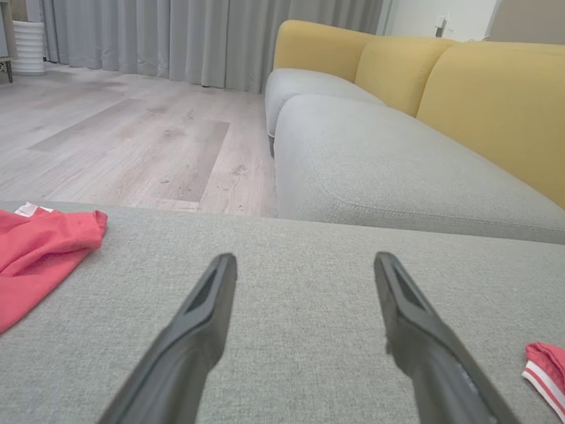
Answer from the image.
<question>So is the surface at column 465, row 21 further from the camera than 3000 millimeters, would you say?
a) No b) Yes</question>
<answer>a</answer>
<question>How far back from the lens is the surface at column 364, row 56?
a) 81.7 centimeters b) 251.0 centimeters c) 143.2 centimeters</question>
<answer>b</answer>
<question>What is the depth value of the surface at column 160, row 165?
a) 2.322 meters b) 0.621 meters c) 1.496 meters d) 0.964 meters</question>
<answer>c</answer>
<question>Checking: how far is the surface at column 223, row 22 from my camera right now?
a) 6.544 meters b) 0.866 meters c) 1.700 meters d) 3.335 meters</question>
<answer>d</answer>
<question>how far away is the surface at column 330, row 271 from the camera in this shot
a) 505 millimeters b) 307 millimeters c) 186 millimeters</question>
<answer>b</answer>
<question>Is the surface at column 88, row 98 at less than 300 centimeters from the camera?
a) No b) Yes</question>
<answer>b</answer>
